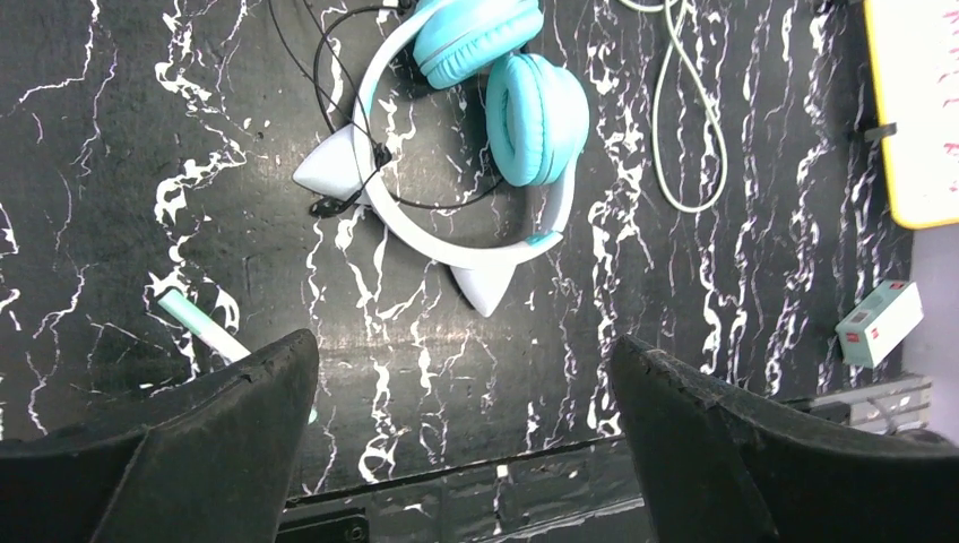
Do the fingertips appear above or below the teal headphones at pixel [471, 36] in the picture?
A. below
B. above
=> A. below
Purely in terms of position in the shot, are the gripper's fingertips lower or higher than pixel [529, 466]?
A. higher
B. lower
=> A. higher
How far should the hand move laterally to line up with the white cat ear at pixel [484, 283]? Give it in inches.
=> 0.5 inches right
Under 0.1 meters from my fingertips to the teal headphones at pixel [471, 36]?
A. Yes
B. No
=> B. No
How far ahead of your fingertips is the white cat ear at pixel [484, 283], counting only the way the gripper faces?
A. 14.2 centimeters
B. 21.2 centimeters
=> A. 14.2 centimeters
